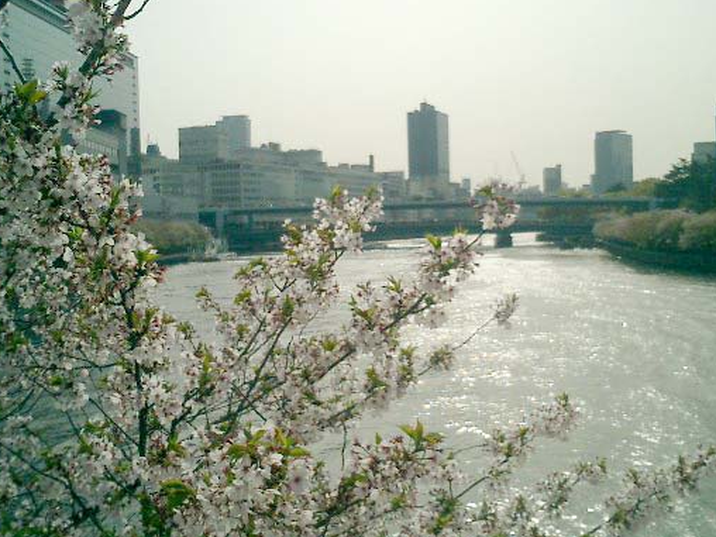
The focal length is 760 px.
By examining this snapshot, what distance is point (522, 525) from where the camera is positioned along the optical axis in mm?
4992

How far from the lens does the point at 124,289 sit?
3537mm

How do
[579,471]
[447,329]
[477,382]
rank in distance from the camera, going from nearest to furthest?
[579,471] → [477,382] → [447,329]

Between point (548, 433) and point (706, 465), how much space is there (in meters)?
1.10

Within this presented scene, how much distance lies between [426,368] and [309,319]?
81 centimetres

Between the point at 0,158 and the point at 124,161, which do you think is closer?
the point at 0,158

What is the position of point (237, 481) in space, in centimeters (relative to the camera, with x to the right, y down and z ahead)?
(-47, 84, 299)

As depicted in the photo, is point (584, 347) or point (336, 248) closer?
point (336, 248)

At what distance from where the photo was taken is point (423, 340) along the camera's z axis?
73.3 ft

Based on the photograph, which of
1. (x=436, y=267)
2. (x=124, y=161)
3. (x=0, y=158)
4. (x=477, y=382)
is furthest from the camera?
(x=124, y=161)

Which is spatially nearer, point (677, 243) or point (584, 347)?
point (584, 347)

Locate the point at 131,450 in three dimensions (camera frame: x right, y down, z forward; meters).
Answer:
(-1.29, 1.04, 4.36)

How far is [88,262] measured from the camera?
11.8 ft

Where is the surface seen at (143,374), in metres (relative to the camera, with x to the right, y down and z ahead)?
(-1.15, 0.57, 4.10)

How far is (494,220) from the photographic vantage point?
15.0 ft

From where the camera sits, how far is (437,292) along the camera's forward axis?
416 centimetres

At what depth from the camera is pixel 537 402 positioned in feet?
50.0

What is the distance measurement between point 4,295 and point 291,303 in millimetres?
1836

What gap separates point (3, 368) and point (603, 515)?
27.2ft

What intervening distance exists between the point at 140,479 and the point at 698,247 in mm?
49843

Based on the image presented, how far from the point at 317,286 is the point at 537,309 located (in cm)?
2574

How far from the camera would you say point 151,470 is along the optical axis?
338 cm

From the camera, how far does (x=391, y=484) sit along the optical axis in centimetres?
366
